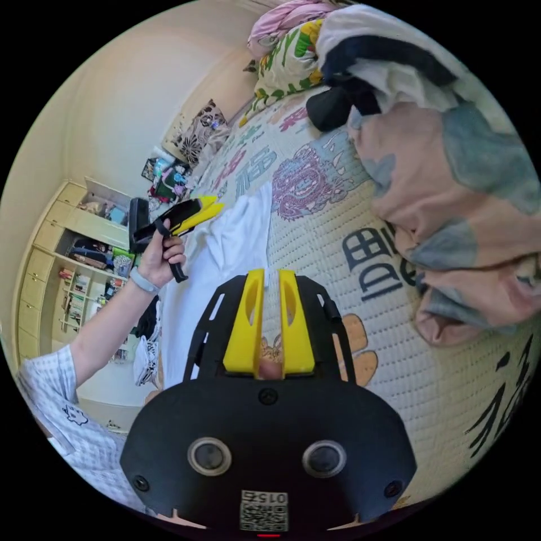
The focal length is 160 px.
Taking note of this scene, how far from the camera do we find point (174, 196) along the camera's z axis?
1627 mm

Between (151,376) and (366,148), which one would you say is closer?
(366,148)

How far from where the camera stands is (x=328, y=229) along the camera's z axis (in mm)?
153

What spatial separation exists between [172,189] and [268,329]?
2.019m

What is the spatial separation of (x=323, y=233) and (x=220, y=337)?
0.455ft

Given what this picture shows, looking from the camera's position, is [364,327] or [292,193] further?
[292,193]

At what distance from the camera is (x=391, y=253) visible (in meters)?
0.108

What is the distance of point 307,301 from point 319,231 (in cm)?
9.9

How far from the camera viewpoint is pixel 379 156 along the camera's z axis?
3.86 inches

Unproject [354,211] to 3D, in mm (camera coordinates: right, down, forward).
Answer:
(84, -63, 138)

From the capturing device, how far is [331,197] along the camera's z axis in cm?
16.1

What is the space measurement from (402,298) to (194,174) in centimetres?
148.3

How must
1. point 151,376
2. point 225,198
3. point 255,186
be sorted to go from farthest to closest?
1. point 151,376
2. point 225,198
3. point 255,186

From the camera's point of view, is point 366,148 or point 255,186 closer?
point 366,148

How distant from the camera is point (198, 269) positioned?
37.1 cm

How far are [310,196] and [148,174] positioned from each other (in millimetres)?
2573

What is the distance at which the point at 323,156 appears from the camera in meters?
0.187

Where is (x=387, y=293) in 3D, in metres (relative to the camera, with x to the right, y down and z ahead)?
(0.090, 0.015, 0.103)

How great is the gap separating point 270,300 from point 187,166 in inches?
80.47

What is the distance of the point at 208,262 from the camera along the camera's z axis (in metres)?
0.338

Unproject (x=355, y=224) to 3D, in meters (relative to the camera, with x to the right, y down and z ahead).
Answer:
(0.081, -0.048, 0.135)

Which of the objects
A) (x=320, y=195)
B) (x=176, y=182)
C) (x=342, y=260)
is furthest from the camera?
(x=176, y=182)

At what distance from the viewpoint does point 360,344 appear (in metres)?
0.105
